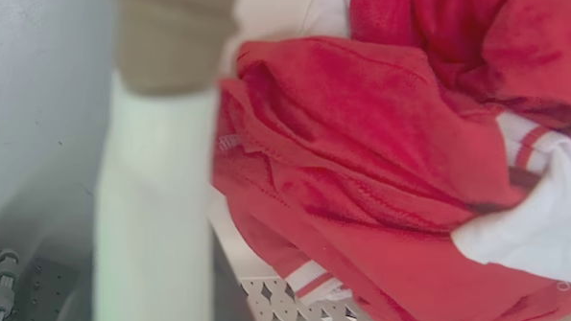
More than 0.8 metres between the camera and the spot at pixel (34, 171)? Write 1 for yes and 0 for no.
0
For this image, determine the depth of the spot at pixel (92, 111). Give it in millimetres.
394 millimetres.
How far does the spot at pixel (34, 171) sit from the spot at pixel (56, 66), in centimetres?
9.9 centimetres.
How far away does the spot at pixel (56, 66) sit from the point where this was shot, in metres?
0.370 metres.
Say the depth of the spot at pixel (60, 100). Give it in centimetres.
38.0 centimetres.
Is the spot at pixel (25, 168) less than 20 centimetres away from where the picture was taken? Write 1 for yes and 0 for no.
0
